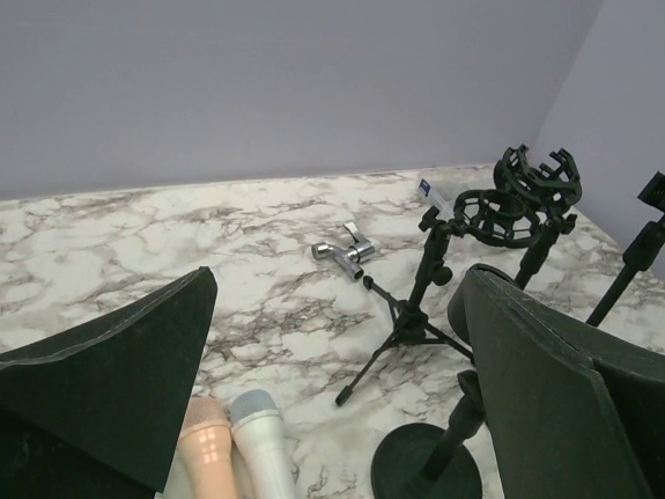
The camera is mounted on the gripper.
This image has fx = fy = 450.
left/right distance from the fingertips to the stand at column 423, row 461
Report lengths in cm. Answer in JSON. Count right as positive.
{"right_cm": 6.7}
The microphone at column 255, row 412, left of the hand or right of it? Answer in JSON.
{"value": "left"}
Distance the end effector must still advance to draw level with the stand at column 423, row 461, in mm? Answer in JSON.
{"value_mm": 25}
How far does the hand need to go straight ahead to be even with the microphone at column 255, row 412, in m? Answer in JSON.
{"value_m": 0.053}
